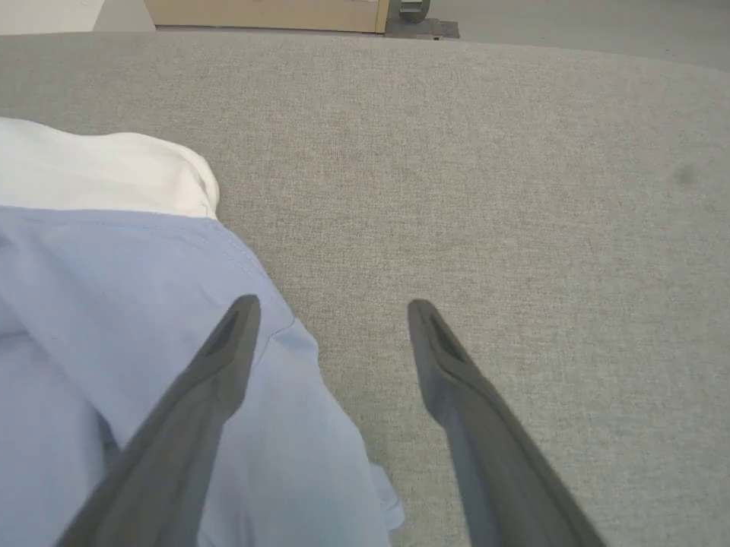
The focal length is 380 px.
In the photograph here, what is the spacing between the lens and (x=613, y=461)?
0.606 feet

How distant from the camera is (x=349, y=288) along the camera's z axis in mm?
193

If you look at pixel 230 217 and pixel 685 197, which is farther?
pixel 685 197

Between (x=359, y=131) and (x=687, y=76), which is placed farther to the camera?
(x=687, y=76)

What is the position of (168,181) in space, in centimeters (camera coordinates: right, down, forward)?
(-10.6, -5.0, 19.1)

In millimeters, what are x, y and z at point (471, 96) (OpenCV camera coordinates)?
(68, -114, 249)

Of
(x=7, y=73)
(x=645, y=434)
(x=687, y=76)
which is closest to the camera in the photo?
(x=645, y=434)

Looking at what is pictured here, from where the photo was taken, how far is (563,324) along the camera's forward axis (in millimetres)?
203

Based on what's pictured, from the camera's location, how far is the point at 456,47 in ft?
0.871

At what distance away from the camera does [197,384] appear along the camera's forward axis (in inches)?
2.91

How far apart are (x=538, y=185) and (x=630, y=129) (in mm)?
86

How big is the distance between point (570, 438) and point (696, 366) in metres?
0.082

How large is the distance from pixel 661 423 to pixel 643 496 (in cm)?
3.5

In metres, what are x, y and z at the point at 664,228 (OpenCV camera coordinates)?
(0.172, -0.026, 0.234)

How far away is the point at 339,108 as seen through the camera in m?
0.232

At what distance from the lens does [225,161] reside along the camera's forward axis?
208mm

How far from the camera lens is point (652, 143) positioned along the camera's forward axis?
256 millimetres

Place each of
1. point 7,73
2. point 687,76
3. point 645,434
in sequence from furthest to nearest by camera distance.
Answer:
point 687,76, point 7,73, point 645,434

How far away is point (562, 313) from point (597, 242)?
0.050 metres

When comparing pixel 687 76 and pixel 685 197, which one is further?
pixel 687 76

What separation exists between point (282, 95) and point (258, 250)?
107 mm

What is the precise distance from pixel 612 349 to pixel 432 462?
0.109 m

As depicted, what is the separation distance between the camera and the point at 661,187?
0.244 m
